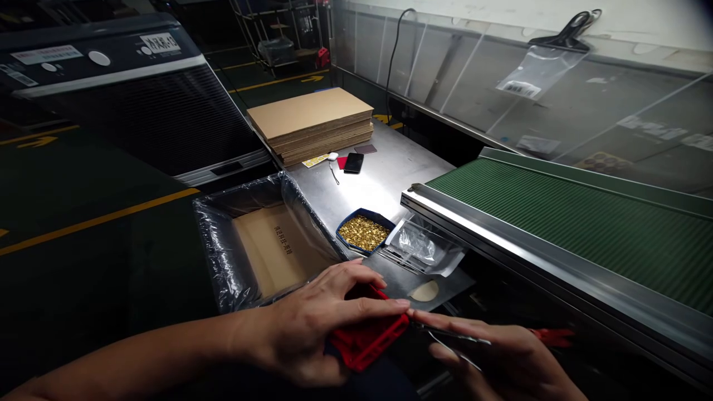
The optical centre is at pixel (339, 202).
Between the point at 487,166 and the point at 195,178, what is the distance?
4.964ft

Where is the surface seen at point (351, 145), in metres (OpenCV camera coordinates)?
(0.063, -0.388, 0.898)

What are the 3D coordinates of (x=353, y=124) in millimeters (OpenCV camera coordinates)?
(68, -472, 802)

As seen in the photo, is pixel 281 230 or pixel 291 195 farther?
pixel 281 230

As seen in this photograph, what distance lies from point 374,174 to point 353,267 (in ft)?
2.228

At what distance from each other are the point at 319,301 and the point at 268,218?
0.728 meters

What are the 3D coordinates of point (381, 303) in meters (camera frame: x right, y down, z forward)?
(0.041, 0.128, 0.168)

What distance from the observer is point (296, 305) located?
170mm

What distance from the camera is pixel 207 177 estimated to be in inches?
45.68

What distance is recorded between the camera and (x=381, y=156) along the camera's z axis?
0.849m

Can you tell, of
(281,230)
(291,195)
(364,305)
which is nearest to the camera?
(364,305)

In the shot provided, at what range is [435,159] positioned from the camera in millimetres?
829

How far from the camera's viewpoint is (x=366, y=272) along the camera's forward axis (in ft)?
0.632

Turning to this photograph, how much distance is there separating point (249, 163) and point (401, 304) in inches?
51.81

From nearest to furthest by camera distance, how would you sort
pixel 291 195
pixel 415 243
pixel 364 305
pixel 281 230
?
1. pixel 364 305
2. pixel 415 243
3. pixel 291 195
4. pixel 281 230

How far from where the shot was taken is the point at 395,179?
0.785m

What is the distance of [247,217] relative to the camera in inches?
32.91

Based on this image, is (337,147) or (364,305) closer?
(364,305)

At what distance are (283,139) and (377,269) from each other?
28.78 inches

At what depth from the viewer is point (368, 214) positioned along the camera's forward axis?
61.3 cm

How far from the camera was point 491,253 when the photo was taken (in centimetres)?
39.3

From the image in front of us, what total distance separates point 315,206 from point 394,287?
0.458 m
